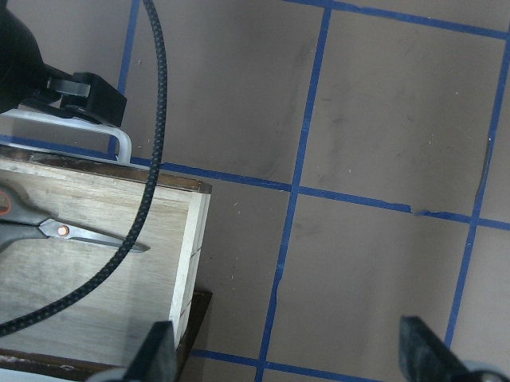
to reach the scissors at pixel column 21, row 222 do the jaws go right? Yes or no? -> no
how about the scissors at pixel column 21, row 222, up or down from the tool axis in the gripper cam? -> Up, in the camera frame.
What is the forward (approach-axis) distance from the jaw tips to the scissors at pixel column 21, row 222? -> Around 18.3 centimeters to go.
